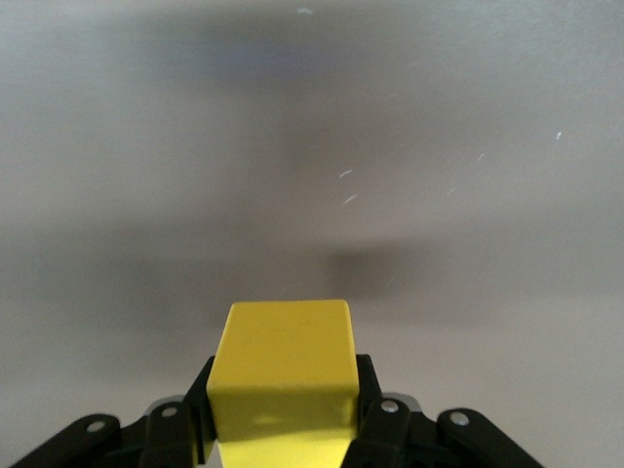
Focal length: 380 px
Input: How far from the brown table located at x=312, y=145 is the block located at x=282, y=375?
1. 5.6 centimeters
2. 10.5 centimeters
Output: 2
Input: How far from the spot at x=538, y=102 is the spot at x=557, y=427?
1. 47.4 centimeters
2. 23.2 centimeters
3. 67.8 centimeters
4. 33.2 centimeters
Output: 2
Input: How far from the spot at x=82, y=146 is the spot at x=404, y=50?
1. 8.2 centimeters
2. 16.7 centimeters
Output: 2
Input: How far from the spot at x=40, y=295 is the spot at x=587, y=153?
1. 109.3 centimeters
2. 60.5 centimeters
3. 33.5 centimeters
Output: 3
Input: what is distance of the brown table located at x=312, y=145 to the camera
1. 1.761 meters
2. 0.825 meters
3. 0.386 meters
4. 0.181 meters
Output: 4
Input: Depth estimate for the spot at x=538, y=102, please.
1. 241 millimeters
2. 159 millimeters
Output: 2
